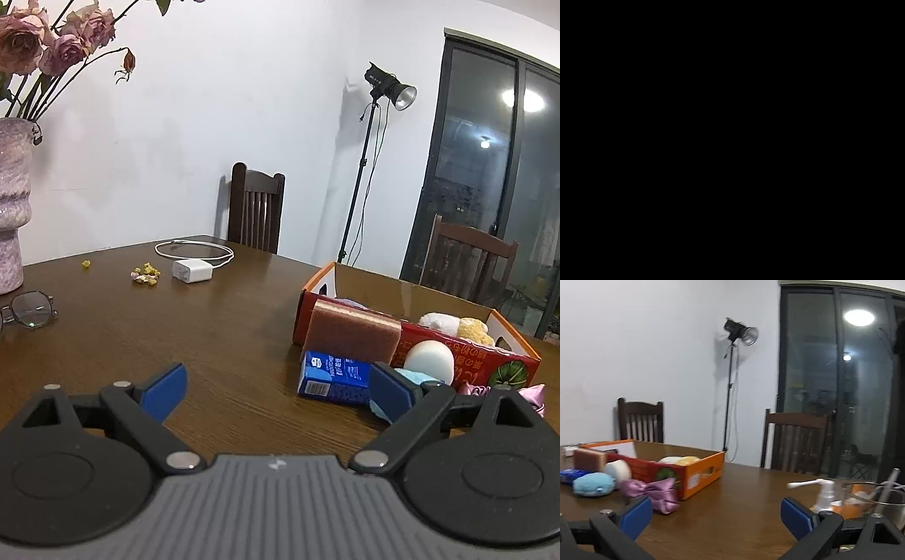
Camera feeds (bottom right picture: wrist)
**Question:** Guess how far the orange-red cardboard box at column 698, row 475 is from the lens.
**Answer:** roughly 477 mm

**Question:** is the spray bottle at column 826, row 494 further away than 400 mm from cam
(Y/N)
**Answer:** N

**Question:** If you measured from the camera, would point column 783, row 321 or the purple satin bow at column 654, row 492 be closer?
**Answer:** the purple satin bow at column 654, row 492

